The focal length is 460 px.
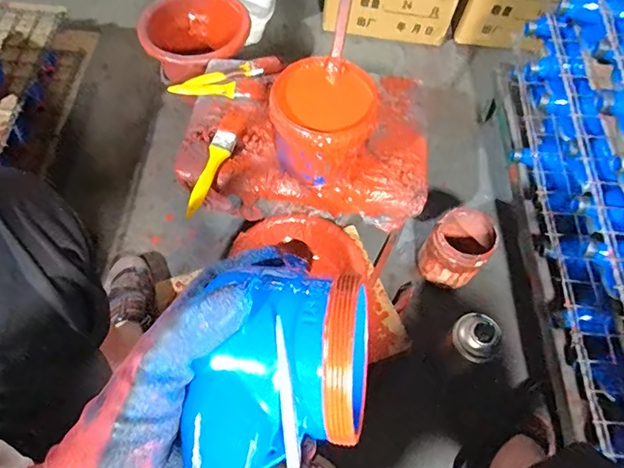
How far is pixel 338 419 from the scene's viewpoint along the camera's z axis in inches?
7.51

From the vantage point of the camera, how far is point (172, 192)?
2.738ft

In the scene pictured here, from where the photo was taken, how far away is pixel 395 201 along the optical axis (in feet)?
2.341

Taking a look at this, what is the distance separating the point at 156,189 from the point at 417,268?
1.639ft

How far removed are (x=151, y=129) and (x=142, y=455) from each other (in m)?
0.872

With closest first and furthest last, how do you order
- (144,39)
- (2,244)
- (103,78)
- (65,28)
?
1. (2,244)
2. (144,39)
3. (65,28)
4. (103,78)

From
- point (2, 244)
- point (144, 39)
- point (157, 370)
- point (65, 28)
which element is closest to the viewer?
point (157, 370)

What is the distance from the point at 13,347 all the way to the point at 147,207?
1.742 feet

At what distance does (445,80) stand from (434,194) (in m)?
0.324

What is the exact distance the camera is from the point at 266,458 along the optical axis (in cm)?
18.7

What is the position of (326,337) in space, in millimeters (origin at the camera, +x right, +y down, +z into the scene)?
(6, 43, 192)

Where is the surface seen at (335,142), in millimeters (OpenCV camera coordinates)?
(30, -117, 598)

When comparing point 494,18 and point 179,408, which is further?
point 494,18

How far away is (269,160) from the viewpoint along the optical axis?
2.374ft

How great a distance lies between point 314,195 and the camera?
2.355 ft

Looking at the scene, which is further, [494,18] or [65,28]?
[494,18]

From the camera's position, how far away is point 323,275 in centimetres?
81.6

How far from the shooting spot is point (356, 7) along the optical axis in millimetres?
1061

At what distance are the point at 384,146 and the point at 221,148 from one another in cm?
25.6

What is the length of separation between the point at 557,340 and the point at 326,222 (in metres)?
0.382

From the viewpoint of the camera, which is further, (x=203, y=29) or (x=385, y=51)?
(x=385, y=51)

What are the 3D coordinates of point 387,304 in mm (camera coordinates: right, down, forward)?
(127, 120, 798)

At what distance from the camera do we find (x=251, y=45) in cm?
111.7
